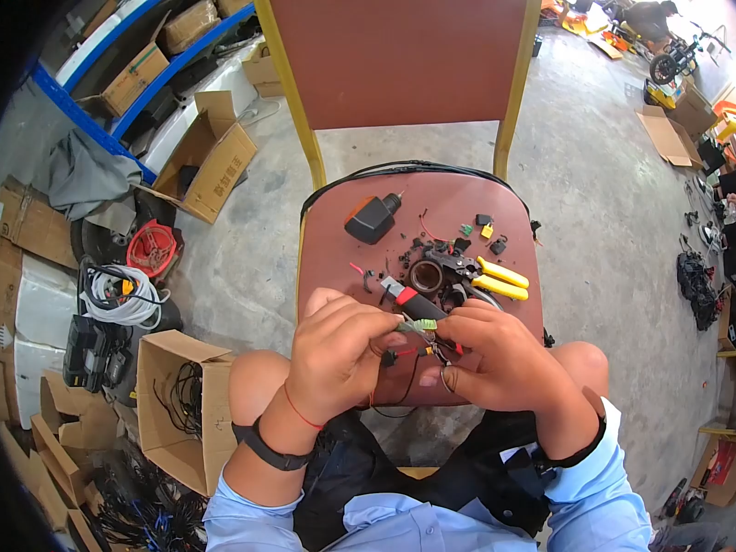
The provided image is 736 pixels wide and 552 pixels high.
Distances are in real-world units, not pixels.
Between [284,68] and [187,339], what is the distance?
30.70 inches

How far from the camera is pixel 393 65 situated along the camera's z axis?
1.151 feet

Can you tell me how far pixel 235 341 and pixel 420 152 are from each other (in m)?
0.955

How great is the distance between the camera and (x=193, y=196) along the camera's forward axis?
0.883 metres

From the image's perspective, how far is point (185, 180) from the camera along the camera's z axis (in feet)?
3.349

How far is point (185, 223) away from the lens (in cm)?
108.6

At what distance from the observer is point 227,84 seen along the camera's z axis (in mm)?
977

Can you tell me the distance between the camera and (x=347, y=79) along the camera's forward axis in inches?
14.29

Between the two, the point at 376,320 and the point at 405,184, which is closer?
the point at 376,320

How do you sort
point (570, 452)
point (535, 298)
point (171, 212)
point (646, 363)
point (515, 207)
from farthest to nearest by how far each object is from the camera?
1. point (171, 212)
2. point (646, 363)
3. point (515, 207)
4. point (535, 298)
5. point (570, 452)

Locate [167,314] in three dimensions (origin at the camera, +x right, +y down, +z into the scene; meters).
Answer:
(-0.723, 0.131, 0.816)

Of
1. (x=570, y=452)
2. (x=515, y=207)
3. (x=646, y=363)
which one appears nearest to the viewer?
(x=570, y=452)

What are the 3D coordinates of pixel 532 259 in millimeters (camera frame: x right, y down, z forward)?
(261, -27, 397)

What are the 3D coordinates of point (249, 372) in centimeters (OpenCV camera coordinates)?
(-15.7, 12.3, 32.9)

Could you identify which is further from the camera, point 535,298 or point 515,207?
point 515,207

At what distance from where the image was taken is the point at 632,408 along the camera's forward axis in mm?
617

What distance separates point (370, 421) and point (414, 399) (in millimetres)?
489

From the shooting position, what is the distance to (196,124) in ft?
3.020

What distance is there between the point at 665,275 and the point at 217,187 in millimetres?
1931

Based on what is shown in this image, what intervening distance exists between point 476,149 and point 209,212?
1.075m

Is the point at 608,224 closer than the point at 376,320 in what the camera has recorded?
No

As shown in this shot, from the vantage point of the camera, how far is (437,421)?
2.453 ft

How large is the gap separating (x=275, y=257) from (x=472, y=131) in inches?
35.02
